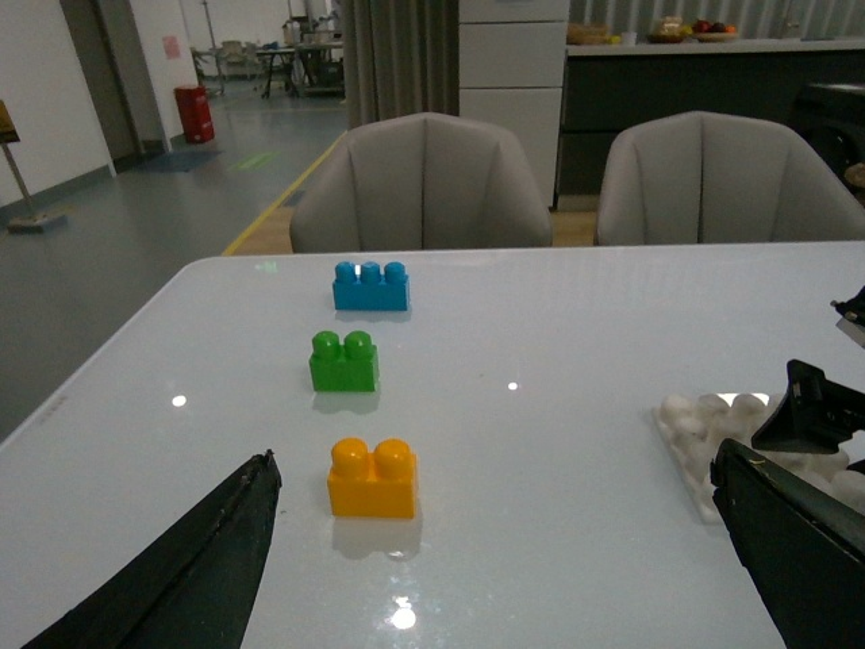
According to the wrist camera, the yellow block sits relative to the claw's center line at 220 millimetres down.
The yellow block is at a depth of 393 millimetres.
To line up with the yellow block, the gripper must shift left.
